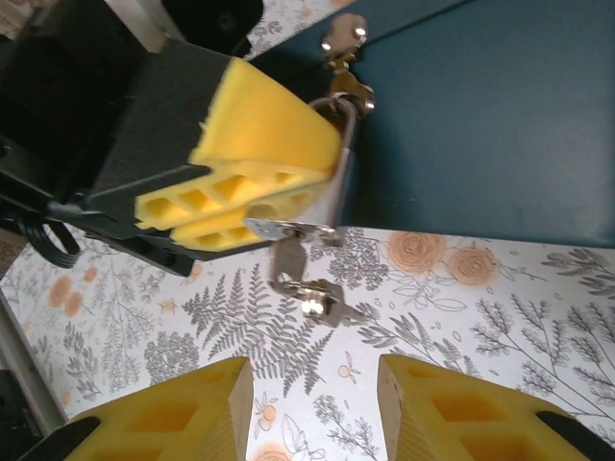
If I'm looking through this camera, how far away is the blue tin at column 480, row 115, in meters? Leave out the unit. 0.097
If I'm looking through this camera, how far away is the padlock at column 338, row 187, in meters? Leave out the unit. 0.107
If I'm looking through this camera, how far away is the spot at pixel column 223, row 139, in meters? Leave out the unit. 0.096
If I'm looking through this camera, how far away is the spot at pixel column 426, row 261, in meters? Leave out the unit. 0.270
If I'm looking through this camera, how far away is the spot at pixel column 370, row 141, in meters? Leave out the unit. 0.124
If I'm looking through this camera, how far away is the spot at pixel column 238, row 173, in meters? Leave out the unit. 0.100
